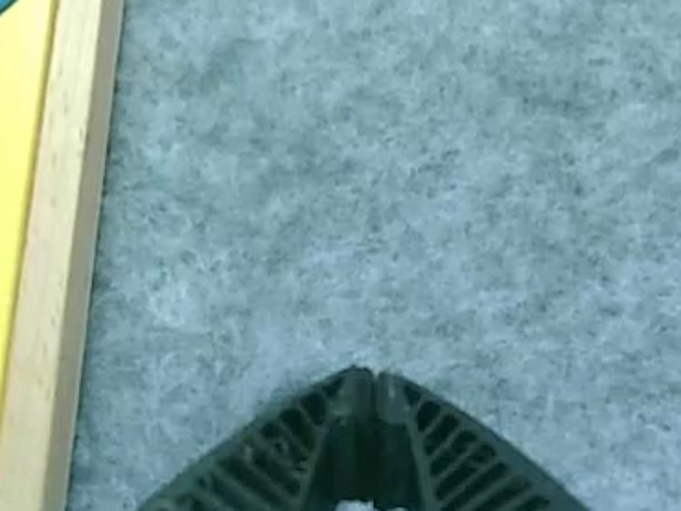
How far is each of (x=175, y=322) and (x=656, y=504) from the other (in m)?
0.09

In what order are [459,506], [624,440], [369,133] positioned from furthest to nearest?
[369,133] > [624,440] > [459,506]

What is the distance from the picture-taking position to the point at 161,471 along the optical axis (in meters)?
0.15

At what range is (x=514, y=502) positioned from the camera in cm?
9.5

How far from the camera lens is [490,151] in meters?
0.15

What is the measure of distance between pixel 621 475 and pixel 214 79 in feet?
0.35

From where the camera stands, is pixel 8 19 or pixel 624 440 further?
pixel 8 19

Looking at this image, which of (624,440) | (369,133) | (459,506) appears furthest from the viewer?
(369,133)

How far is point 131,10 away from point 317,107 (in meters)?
0.05

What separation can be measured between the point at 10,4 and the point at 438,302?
0.10 m

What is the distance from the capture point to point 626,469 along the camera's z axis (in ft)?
0.44

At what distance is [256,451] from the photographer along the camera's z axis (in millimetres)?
105

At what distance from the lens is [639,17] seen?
0.500ft

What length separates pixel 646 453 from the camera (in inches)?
5.32

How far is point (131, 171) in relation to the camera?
166 millimetres

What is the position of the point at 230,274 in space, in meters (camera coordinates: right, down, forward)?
(-0.020, 0.004, 0.157)

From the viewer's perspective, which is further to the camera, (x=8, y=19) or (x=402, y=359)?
(x=8, y=19)

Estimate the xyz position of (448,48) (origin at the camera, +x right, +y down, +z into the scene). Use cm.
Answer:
(2.1, -4.0, 15.9)

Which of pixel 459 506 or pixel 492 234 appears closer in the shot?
pixel 459 506

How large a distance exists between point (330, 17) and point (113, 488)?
97 mm

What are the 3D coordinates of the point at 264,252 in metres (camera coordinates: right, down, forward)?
(-0.014, -0.001, 0.156)

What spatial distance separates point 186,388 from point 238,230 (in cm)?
3.0

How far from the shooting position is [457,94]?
6.14 inches
